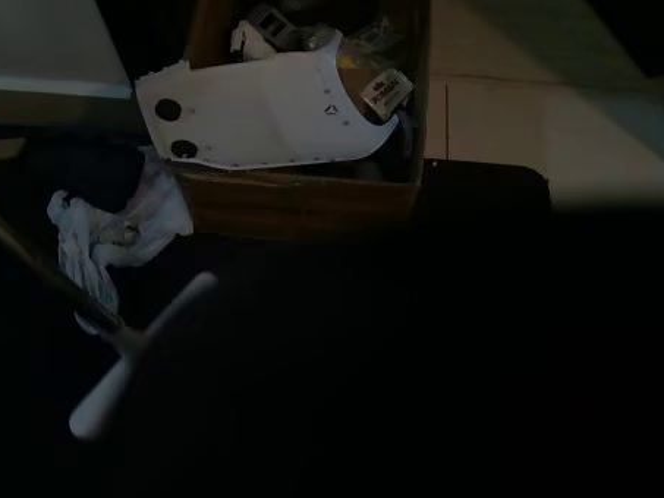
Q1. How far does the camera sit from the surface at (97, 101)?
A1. 597 millimeters.

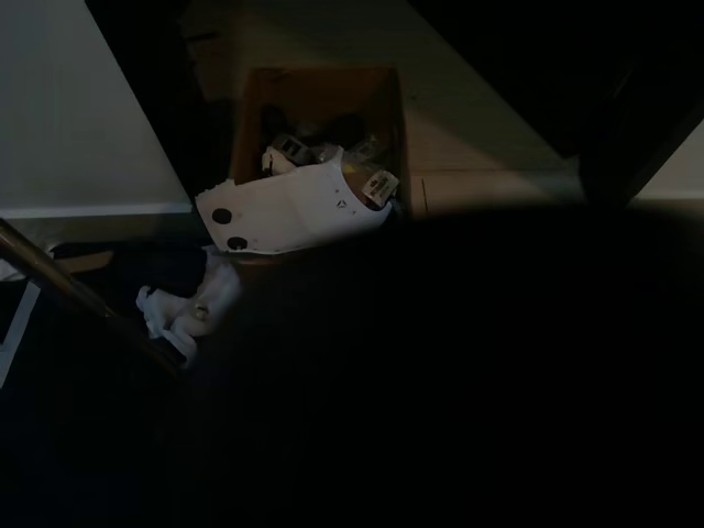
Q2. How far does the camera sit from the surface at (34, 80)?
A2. 456 millimeters.

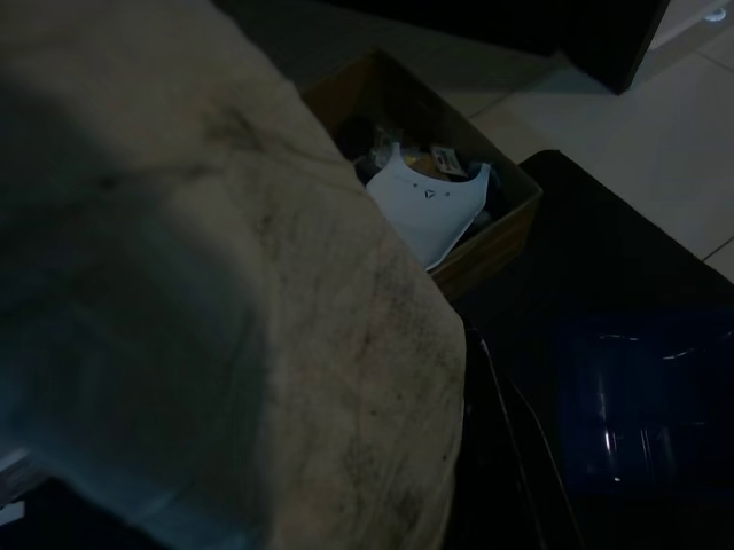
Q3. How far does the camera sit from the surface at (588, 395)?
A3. 530 millimeters.

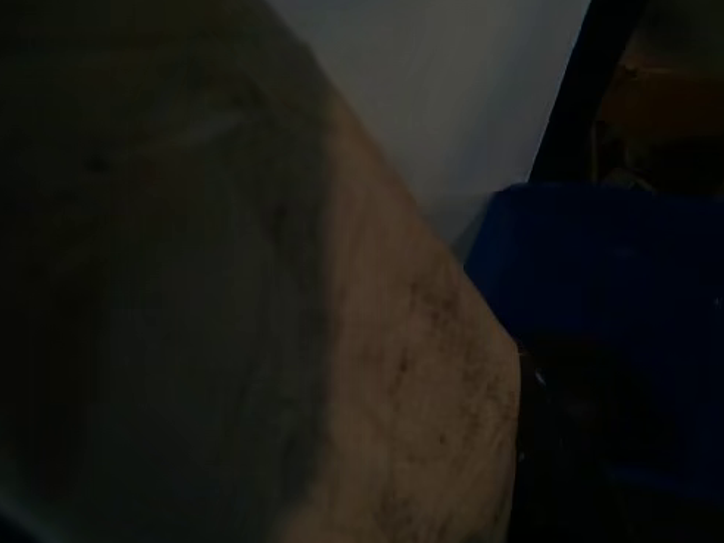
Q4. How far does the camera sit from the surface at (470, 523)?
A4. 62 millimeters.

